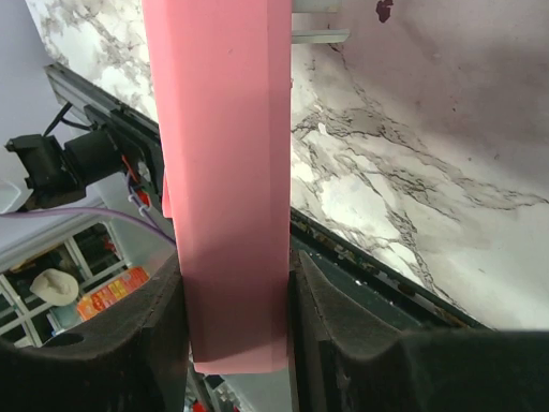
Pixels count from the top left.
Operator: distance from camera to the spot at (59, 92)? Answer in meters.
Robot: 0.717 m
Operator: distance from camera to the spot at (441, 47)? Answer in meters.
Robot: 0.159 m
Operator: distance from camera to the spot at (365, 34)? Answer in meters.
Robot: 0.182 m
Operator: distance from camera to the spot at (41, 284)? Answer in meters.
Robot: 2.399 m
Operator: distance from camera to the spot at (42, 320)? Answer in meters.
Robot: 2.581 m
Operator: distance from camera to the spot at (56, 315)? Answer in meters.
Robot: 2.596 m
